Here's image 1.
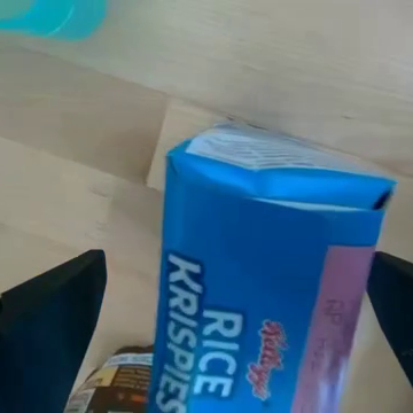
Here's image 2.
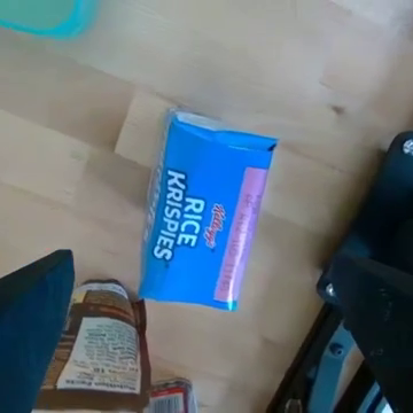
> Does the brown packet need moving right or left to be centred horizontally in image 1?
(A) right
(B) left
(A) right
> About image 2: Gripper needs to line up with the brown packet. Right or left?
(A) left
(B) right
(A) left
